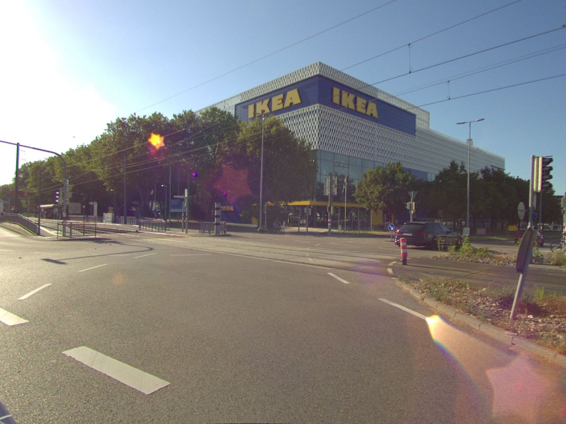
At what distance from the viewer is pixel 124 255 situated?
13071 mm

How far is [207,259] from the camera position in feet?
39.5

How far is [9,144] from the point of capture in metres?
20.5

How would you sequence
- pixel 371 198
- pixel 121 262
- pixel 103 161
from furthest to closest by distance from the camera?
pixel 103 161, pixel 371 198, pixel 121 262

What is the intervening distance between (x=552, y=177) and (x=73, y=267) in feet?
50.0

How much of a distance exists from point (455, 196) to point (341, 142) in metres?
24.6

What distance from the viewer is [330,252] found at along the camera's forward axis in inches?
607

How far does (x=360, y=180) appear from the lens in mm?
62782

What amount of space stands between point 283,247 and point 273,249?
86 centimetres

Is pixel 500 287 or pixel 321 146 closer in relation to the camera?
pixel 500 287

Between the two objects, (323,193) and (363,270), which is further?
(323,193)

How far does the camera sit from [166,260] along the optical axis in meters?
11.6

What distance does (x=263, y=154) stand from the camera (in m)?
49.8

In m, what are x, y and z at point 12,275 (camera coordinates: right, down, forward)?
(-6.99, 1.59, 8.63)

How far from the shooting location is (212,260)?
39.0ft

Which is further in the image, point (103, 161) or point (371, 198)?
point (103, 161)

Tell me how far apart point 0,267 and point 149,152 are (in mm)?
59551

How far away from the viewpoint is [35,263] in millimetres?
10708

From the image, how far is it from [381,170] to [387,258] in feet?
160

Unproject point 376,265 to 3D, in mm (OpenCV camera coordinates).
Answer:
(2889, 1623, 11235)

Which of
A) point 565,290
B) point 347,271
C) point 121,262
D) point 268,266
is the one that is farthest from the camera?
point 121,262

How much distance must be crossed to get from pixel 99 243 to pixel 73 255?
6418 mm

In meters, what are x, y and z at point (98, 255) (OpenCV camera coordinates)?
(-7.03, 1.62, 12.92)
